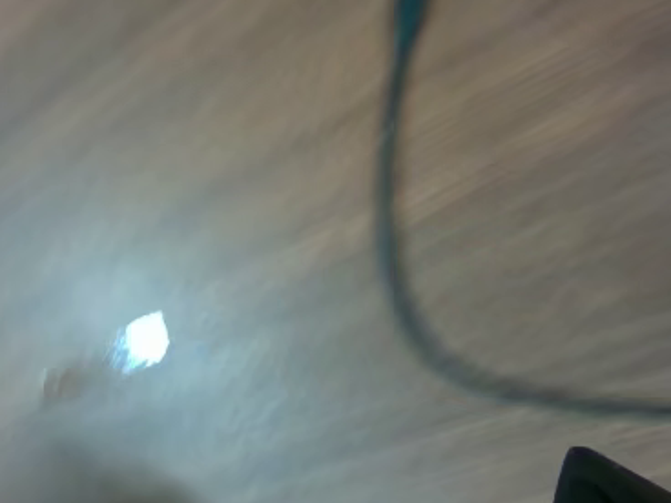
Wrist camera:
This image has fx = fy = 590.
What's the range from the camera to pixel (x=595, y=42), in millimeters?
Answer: 232 mm
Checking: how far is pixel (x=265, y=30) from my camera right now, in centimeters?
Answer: 28.0 cm
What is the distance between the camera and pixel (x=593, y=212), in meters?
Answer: 0.229 m
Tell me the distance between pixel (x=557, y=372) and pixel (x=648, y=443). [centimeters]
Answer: 3.7 cm
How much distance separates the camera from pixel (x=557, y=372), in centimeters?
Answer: 23.0 cm
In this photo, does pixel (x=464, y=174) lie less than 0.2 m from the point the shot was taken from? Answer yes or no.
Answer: No
